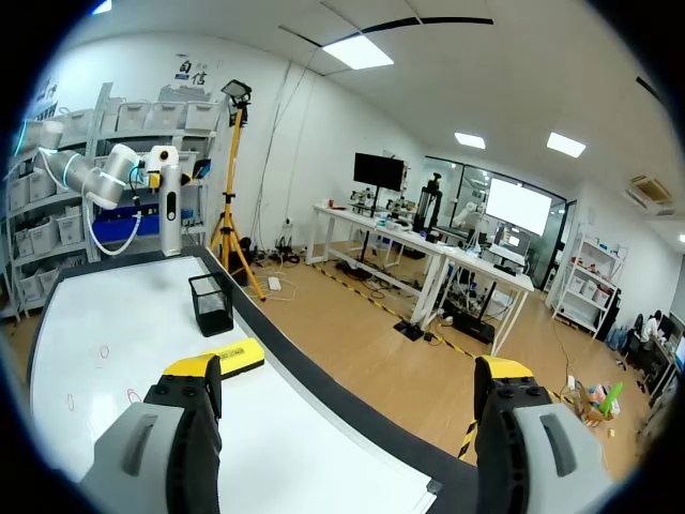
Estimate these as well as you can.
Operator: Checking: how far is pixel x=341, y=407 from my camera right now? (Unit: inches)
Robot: 11.8 in
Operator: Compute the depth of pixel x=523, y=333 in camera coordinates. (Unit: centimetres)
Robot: 201.6 cm
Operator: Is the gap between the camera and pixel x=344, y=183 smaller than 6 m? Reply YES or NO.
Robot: YES
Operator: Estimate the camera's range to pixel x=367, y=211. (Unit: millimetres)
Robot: 2752 mm
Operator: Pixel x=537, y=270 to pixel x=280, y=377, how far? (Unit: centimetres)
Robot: 619.6 cm
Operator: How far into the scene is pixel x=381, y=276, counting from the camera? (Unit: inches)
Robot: 96.2 in
